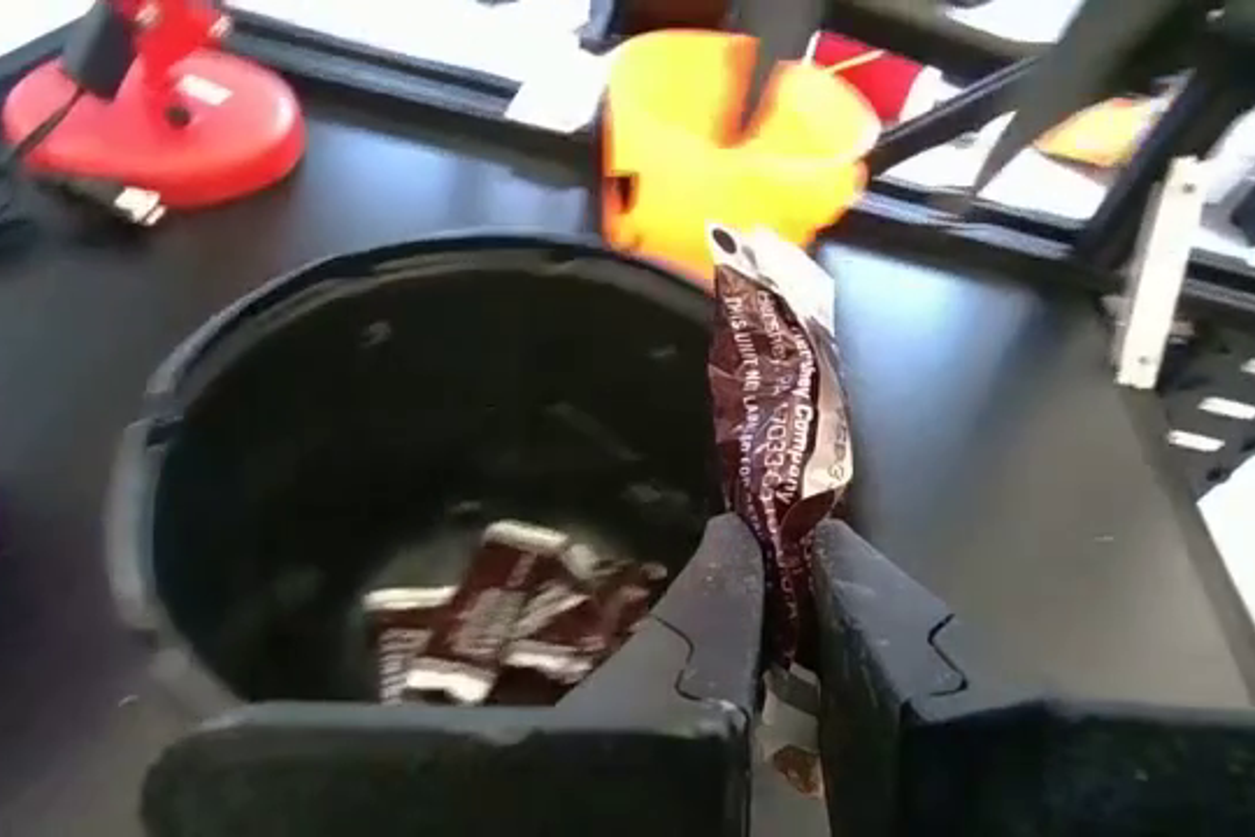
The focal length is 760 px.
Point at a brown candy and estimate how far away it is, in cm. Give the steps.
Pixel: (779, 431)
Edge pixels: (722, 447), (849, 433)
Size in pixels = √((849 - 722)² + (447 - 433)²) = 128 px
True size ≈ 1.8 cm
Distance from the camera = focal length · true size / size in pixels = 760 · 1.8 / 128 = 10.7 cm
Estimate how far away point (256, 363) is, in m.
0.19
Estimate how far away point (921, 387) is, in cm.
44.8
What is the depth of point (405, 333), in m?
0.23
